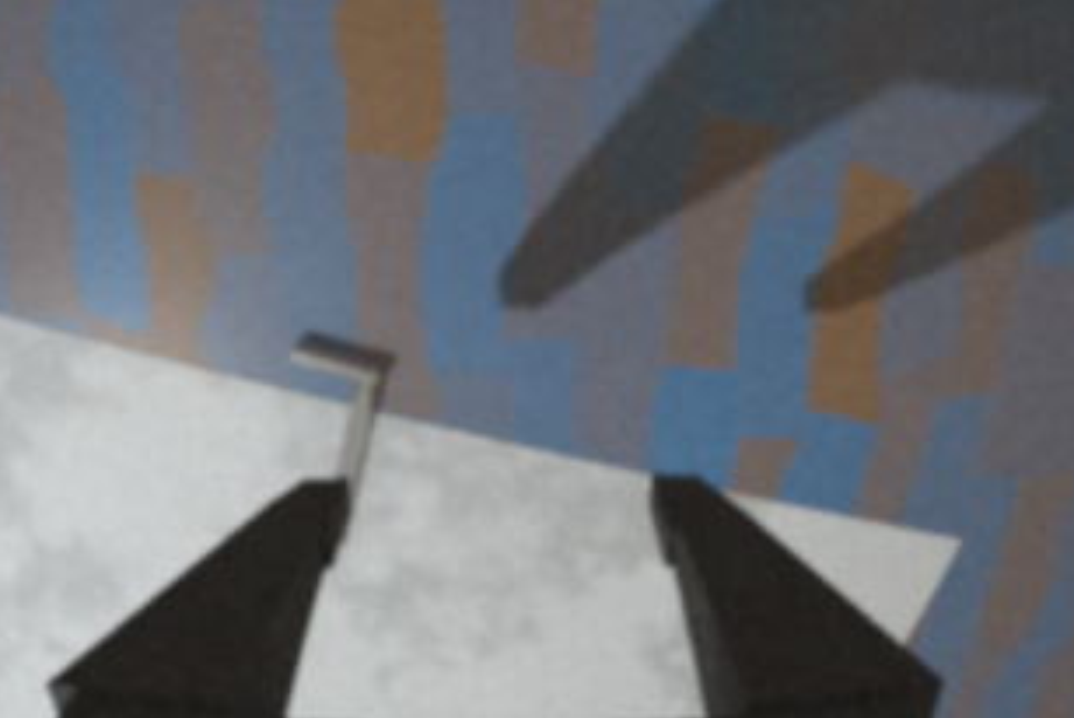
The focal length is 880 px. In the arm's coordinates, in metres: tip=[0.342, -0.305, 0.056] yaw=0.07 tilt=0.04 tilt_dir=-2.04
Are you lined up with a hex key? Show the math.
Hex key: at (358, 401)
Spot straight below the gripper: (505, 402)
Offset right in the picture ≈ -0.035 m
Offset up in the picture ≈ 0.002 m
Picture right, in the arm's axes = (cos(yaw), sin(yaw)) = (cos(0.07), sin(0.07)) = (0.998, 0.070)
Picture up, in the arm's axes = (-sin(yaw), cos(yaw)) = (-0.070, 0.998)
Move = offset right · picture right + offset up · picture up = -0.035 · (0.998, 0.070) + 0.002 · (-0.070, 0.998) = (-0.035, 0.000) m
Target = tip + move = (0.342, -0.305) + (-0.035, 0.000) = (0.307, -0.305) m
Distance to move = √((-0.035)² + 0.000²) = 0.035 m
Lined up (within 0.02 m)? 0.035 ≥ 0.02, so no
